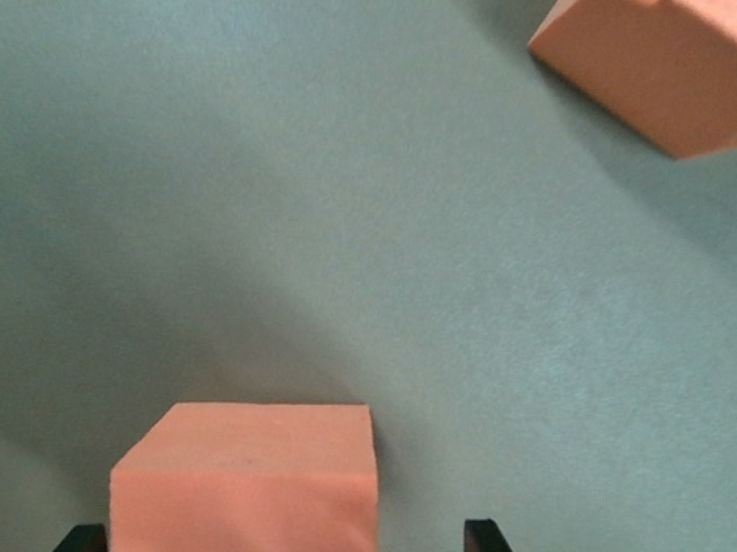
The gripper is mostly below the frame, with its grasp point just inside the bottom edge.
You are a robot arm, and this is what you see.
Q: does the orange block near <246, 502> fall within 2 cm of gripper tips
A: no
